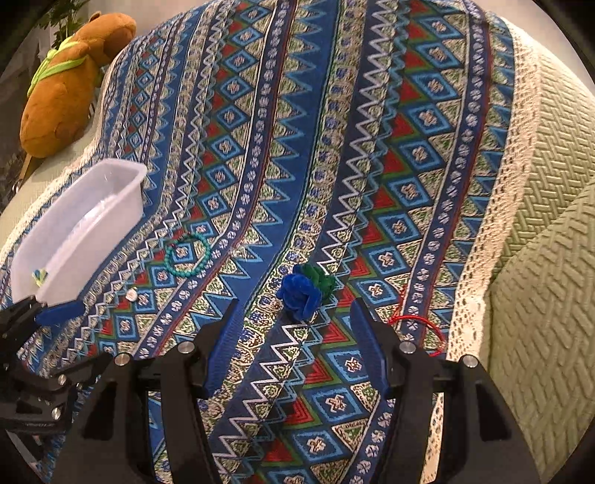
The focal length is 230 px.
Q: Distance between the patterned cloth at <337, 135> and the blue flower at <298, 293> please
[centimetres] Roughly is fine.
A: 15cm
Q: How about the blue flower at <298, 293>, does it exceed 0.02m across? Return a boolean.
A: true
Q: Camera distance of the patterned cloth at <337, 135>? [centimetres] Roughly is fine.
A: 20cm
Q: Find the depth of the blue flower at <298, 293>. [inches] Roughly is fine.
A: 6in
